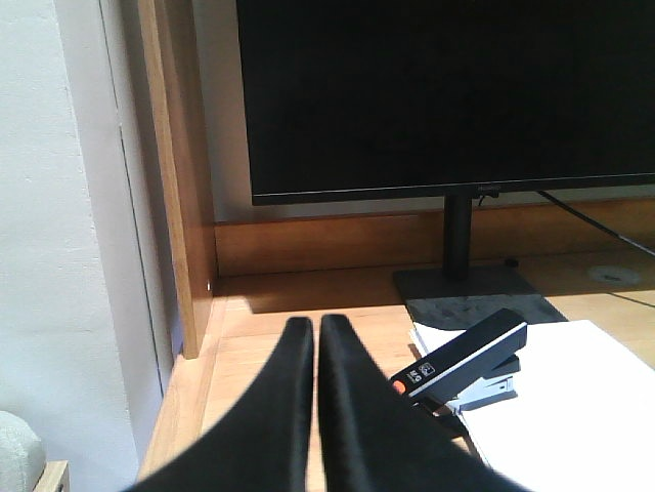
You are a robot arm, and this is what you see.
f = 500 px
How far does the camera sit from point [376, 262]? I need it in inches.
Around 29.7 in.
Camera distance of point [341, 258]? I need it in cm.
Around 75.1 cm.
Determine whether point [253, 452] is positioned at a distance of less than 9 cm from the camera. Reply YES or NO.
YES.
